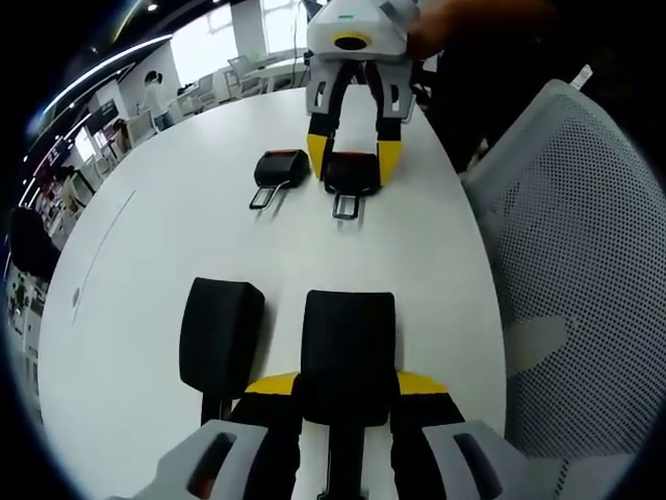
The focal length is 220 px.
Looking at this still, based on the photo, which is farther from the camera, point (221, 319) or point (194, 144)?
point (194, 144)

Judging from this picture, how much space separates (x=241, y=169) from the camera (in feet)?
0.832

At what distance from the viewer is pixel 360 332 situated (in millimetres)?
108

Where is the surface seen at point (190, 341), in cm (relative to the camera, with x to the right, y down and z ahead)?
(-10.0, 5.0, 11.3)

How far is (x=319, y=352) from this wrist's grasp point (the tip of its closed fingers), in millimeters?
24

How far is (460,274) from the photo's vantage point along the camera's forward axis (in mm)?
168

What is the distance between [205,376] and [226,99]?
4.079m

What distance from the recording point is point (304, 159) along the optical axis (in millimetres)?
228

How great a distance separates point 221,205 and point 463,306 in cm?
26.4

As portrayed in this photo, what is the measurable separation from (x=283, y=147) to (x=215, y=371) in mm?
284

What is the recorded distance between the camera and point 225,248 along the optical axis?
189mm

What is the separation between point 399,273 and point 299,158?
161mm

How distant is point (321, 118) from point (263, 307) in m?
0.183

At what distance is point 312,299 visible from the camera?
11.6 cm

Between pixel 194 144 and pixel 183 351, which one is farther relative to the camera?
pixel 194 144

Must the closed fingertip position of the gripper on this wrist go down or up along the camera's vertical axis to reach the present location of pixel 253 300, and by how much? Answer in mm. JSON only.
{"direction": "up", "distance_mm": 34}

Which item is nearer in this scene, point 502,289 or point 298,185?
point 502,289

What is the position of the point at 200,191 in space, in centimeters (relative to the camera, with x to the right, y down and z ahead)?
(-19.0, -9.7, 23.9)

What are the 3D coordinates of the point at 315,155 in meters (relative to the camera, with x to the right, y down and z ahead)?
(-0.028, -0.112, 0.207)

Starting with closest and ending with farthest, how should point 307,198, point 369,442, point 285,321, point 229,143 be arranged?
point 369,442
point 285,321
point 307,198
point 229,143

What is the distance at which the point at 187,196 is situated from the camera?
237mm

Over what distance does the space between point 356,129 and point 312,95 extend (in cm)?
13.8

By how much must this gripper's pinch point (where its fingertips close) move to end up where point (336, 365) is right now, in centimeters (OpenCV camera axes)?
(-0.7, -0.9, -1.5)

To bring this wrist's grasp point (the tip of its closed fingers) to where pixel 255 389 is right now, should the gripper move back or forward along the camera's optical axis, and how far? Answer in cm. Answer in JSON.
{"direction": "back", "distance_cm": 3.4}

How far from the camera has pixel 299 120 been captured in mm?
323

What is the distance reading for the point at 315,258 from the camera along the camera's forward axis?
18.0 cm

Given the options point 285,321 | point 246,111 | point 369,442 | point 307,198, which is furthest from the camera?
point 246,111
